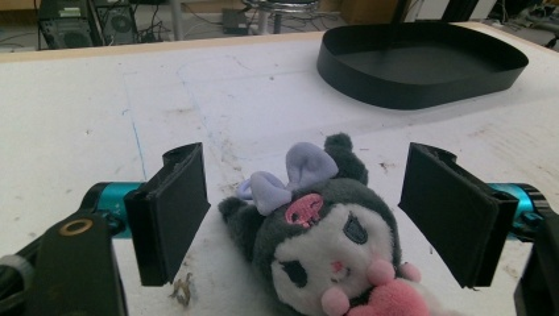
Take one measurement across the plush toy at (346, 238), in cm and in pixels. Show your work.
Real size ≈ 6.3 cm
Edge pixels: (267, 283), (392, 213)
Size in pixels = √((392 - 267)² + (283 - 213)²) = 143 px
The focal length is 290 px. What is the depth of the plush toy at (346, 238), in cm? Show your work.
Distance from the camera = focal length · real size / size in pixels = 290 · 6.3 / 143 = 12.8 cm
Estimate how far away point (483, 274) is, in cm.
7.4
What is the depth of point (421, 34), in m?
0.44
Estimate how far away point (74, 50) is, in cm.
32.1
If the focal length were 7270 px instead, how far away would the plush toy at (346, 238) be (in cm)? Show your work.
Distance from the camera = focal length · real size / size in pixels = 7270 · 6.3 / 143 = 320.3 cm
